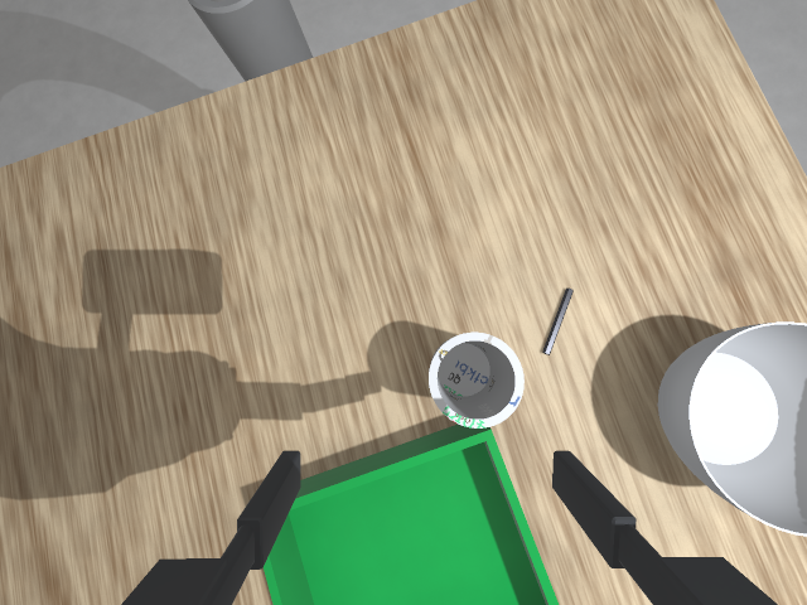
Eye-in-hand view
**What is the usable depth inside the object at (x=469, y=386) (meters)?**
0.07 m

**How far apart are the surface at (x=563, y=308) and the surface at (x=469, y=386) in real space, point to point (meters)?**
0.09 m

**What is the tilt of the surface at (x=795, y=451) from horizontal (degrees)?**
61°

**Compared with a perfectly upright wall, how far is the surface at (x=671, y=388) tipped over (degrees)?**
12°

